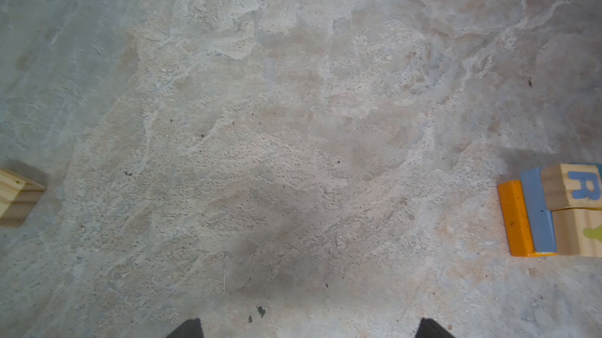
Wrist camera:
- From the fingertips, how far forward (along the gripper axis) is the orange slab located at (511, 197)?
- Approximately 107 millimeters
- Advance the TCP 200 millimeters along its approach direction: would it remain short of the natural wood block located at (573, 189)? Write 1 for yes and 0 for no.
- 0
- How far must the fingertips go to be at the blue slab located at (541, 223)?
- Approximately 197 millimeters
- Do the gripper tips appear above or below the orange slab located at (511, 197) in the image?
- Below
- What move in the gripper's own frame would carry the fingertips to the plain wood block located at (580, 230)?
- 182 millimeters right, 2 millimeters up, 65 millimeters forward
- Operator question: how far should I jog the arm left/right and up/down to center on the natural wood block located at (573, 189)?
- 184 millimeters right, 22 millimeters up
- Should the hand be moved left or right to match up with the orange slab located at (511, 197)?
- Right
